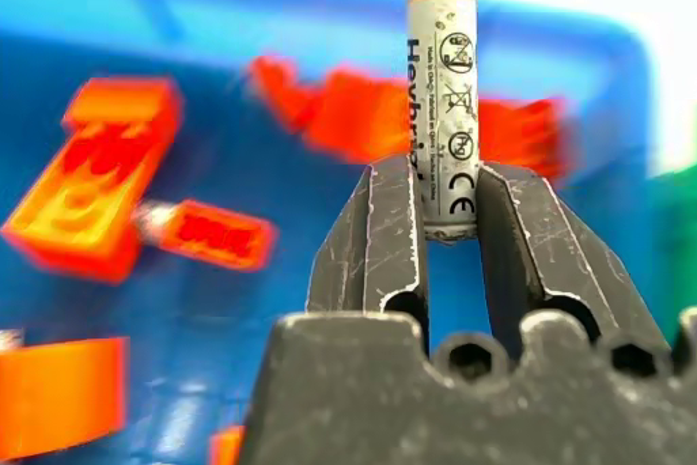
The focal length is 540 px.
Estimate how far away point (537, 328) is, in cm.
5.6
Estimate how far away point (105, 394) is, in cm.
18.5
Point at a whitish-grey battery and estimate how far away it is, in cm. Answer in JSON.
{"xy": [440, 98], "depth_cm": 10.2}
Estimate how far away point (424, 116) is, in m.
0.103
